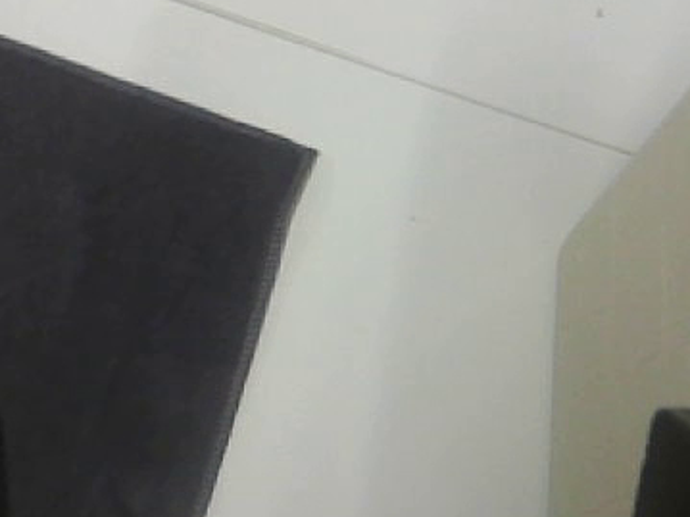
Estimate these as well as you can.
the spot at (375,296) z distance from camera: 461 mm
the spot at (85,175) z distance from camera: 448 mm
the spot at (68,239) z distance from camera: 433 mm
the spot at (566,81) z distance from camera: 544 mm
